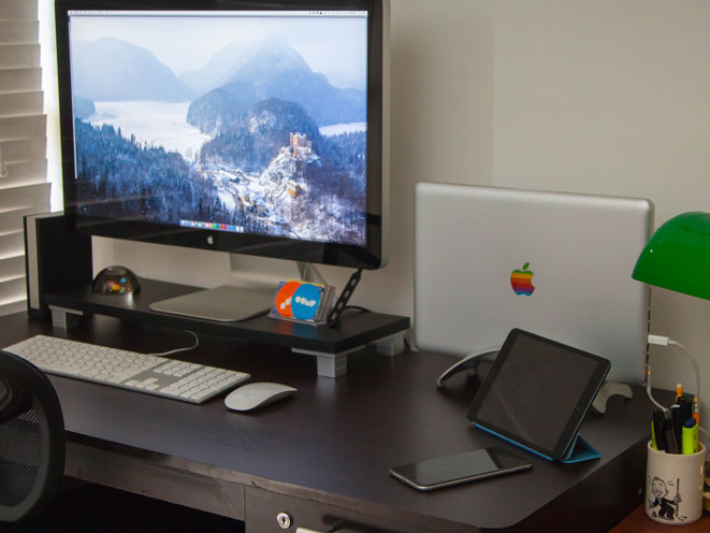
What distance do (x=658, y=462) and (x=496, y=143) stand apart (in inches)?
27.1

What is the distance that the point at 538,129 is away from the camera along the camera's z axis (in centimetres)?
187

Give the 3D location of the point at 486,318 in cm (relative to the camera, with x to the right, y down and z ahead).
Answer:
(21, 8, 176)

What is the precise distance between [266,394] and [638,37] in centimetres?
80

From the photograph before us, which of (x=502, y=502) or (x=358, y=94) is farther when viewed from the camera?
(x=358, y=94)

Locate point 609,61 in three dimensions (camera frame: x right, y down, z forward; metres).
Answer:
(0.41, -0.33, 1.78)

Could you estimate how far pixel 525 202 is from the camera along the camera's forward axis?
1.69 meters

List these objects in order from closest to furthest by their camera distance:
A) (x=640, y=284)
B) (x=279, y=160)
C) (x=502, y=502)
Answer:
(x=502, y=502)
(x=640, y=284)
(x=279, y=160)

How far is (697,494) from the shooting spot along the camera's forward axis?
1.46m

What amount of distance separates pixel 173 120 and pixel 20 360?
0.72 meters

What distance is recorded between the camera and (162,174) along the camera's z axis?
2046mm

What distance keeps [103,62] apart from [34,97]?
44 cm

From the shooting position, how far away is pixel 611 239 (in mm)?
1612

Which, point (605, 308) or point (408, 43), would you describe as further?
point (408, 43)

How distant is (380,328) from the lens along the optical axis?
6.17 ft

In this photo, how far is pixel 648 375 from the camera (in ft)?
5.37

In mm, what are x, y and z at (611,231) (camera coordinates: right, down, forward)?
(375, -51, 1610)

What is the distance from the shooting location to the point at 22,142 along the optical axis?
2428 millimetres

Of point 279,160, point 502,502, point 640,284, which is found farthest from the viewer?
point 279,160

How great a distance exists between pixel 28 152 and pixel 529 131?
1.13 meters

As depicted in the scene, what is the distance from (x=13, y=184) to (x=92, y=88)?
0.42m

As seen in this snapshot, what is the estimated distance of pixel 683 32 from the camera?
5.58 ft

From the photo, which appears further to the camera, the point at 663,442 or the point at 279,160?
the point at 279,160
